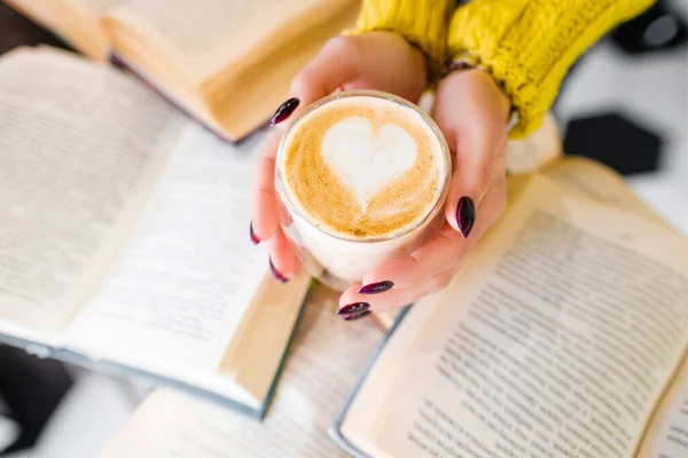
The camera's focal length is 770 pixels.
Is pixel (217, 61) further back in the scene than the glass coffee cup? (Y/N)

Y

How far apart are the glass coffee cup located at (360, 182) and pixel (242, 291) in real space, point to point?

I get 11.5 centimetres.

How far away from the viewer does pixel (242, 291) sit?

Somewhere near 43.9 centimetres.

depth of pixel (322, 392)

Depth: 43.9 centimetres.

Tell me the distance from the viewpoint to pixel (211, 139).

That's 50.0 centimetres.

